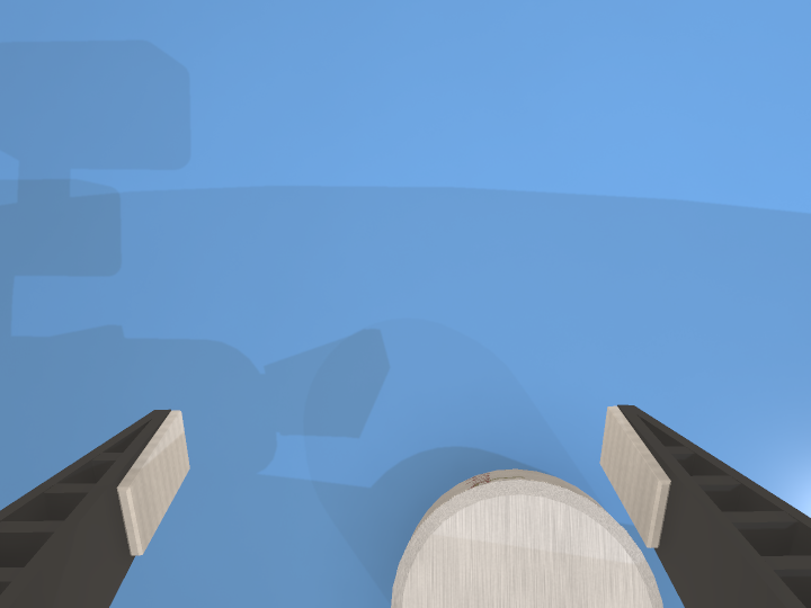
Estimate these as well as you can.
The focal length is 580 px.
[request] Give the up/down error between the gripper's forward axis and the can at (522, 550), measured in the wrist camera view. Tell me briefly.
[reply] Estimate: 6.6cm down.
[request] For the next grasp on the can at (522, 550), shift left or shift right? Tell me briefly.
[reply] The can at (522, 550)? right.
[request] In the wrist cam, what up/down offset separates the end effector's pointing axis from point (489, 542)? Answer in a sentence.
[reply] That's 6.4cm down, gripper frame.
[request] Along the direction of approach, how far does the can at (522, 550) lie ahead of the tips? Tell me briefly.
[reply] Looks like 3.7cm.
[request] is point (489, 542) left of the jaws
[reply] no
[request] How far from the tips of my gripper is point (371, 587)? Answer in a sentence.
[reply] Point (371, 587) is 12.5cm away.
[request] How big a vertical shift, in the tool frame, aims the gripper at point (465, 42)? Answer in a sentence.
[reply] Go 9.0cm up.
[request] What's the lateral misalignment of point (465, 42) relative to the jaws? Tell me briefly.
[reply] Around 3.1cm right.
